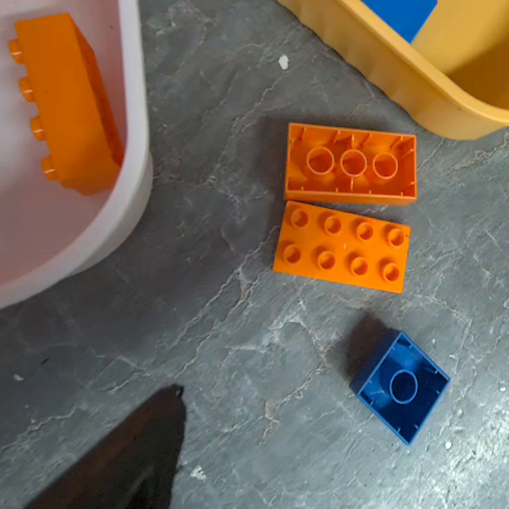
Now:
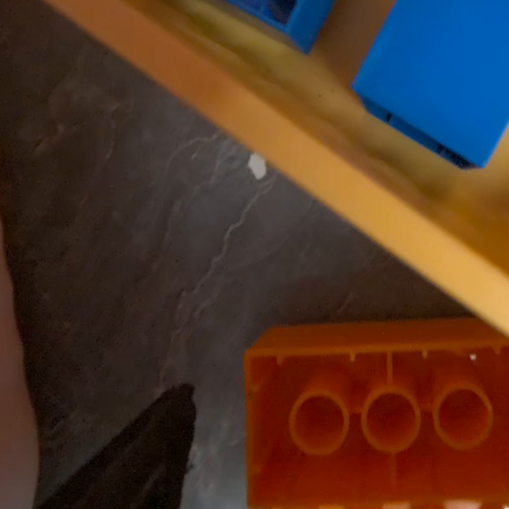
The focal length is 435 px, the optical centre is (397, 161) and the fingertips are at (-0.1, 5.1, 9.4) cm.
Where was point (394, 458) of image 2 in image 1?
[353, 180]
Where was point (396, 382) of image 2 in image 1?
[357, 148]
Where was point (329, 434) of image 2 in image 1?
[324, 167]
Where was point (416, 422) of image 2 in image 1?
[364, 166]
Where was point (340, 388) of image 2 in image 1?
[331, 147]
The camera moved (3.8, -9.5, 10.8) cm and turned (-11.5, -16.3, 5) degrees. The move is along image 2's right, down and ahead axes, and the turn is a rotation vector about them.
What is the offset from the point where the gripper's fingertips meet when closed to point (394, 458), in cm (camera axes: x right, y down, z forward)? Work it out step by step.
In image 1: (353, 180)
Lens distortion: small
With the camera's turn undone = (353, 180) rotated by (11.5, 16.3, -5) degrees = (476, 90)
Disparity in y = 90 - 458 = -368 px
Pixels from centre = 90 - 161 = -71 px
Depth = (focal length * move down - pixels from centre * move ahead) / disparity = (435 * (-9.5) - (-71) * 10.8) / (-368) = (-4132.5 - (-766.8)) / (-368) = -3365.7 / (-368) = 9.1 cm
Right of the camera ≈ -0.1 cm
Down from the camera ≈ 5.9 cm
From the fingertips = (right, down, depth) - fingertips = (-0.1, 5.9, 9.1) - (-0.1, 5.1, 9.4) = (0.0, 0.8, -0.3) cm
Is that point where the fingertips would close? yes
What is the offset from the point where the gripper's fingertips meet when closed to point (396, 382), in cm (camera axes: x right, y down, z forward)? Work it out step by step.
In image 1: (357, 148)
Lens distortion: small
With the camera's turn undone = (357, 148) rotated by (11.5, 16.3, -5) degrees = (478, 56)
Disparity in y = 56 - 382 = -326 px
Pixels from centre = 56 - 161 = -105 px
Depth = (focal length * move down - pixels from centre * move ahead) / disparity = (435 * (-9.5) - (-105) * 10.8) / (-326) = (-4132.5 - (-1134)) / (-326) = -2998.5 / (-326) = 9.2 cm
Right of the camera ≈ 0.0 cm
Down from the camera ≈ 4.4 cm
From the fingertips = (right, down, depth) - fingertips = (0.0, 4.4, 9.2) - (-0.1, 5.1, 9.4) = (0.1, -0.7, -0.2) cm
Is that point where the fingertips would close? yes
